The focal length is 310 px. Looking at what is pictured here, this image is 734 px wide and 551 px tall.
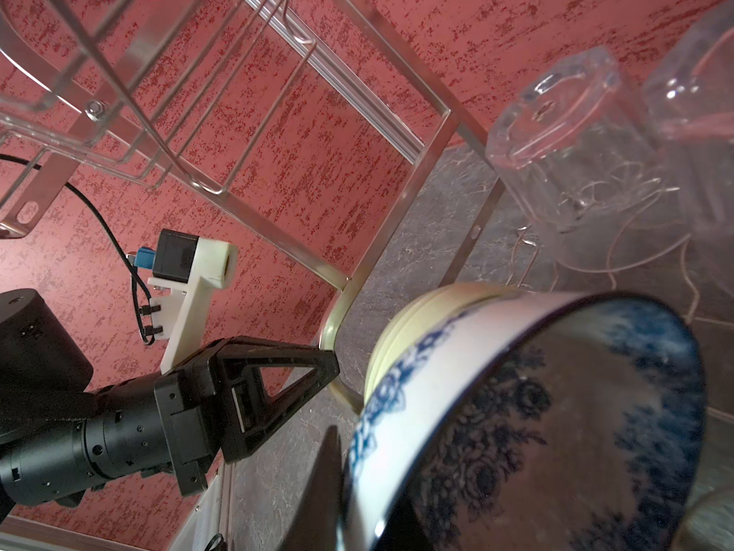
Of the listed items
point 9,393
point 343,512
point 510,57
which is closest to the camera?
point 343,512

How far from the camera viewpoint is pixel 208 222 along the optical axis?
59.1 centimetres

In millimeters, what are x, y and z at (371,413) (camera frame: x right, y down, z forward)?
(1, 30, 74)

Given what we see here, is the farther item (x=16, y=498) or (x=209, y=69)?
(x=209, y=69)

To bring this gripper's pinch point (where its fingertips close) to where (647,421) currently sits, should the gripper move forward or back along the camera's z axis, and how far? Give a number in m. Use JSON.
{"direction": "forward", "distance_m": 0.019}

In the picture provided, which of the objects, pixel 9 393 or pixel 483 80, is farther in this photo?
pixel 483 80

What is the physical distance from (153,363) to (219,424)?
1.734ft

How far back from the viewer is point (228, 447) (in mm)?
195

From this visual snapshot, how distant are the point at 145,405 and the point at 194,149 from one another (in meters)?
0.513

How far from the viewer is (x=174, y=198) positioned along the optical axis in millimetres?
562

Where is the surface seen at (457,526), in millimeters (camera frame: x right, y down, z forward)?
(30, 79, 108)

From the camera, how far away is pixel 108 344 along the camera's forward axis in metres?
0.563

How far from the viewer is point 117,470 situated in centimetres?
18.7

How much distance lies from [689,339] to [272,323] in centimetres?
65.5

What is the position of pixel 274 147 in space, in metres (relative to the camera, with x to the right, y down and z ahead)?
(-0.189, -0.244, 0.612)

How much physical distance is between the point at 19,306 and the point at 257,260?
476 millimetres

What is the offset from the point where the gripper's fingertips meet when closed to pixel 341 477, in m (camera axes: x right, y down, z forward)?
(0.000, -0.004, -0.022)

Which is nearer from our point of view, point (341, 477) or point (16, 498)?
point (341, 477)

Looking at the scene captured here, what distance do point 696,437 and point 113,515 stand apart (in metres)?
0.913

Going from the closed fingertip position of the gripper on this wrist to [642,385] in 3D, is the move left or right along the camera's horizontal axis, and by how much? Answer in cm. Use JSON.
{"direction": "right", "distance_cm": 9.9}

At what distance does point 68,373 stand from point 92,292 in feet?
1.592

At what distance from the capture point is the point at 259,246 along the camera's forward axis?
635 millimetres

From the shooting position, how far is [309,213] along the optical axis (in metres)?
0.661

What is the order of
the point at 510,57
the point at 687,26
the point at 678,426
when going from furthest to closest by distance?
the point at 510,57, the point at 687,26, the point at 678,426

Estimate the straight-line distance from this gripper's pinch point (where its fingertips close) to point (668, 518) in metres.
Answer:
0.119

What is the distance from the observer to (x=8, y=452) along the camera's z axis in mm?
173

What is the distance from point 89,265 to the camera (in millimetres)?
531
